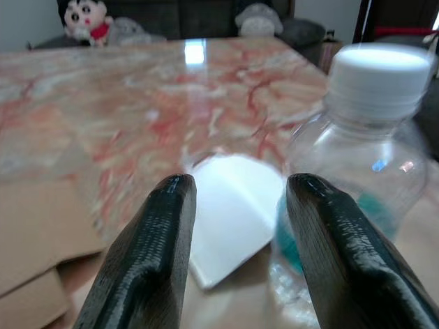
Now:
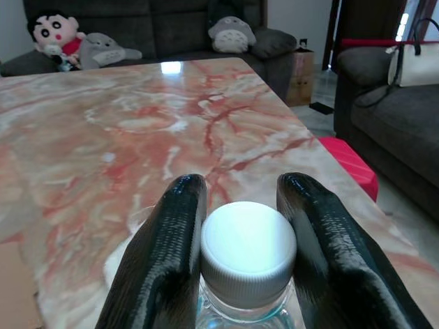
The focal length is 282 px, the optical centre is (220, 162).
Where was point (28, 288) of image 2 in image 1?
[86, 220]
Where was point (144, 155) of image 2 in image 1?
[188, 115]
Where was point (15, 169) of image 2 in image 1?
[61, 122]
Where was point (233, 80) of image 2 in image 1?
[270, 55]
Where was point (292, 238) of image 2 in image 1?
moved
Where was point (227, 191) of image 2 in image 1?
[276, 147]
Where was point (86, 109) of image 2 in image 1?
[124, 76]
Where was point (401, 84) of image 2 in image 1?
[437, 75]
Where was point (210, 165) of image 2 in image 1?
[256, 125]
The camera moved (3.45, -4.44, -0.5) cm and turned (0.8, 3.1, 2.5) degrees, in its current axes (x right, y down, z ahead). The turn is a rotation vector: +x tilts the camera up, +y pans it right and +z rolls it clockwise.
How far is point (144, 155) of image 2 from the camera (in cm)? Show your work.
Same point in image 1: (188, 115)
Lens distortion: small
With the camera's turn undone = (188, 115) rotated by (-0.8, -3.1, -2.5) degrees = (171, 120)
Disparity in y = 120 − 155 = -35 px
Pixels from centre = 120 − 162 = -42 px
Depth = (focal length × move down − pixels from centre × move ahead) / disparity = (282 × (-4.44) − (-42) × (-0.5)) / (-35) = (-1252.08 − 21) / (-35) = -1273.08 / (-35) = 36.4 cm
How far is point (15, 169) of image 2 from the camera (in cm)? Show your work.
Same point in image 1: (61, 122)
Lens distortion: small
With the camera's turn undone = (61, 122) rotated by (-0.8, -3.1, -2.5) degrees = (39, 132)
Disparity in y = 132 − 169 = -37 px
Pixels from centre = 132 − 162 = -30 px
Depth = (focal length × move down − pixels from centre × move ahead) / disparity = (282 × (-4.44) − (-30) × (-0.5)) / (-37) = (-1252.08 − 15) / (-37) = -1267.08 / (-37) = 34.2 cm
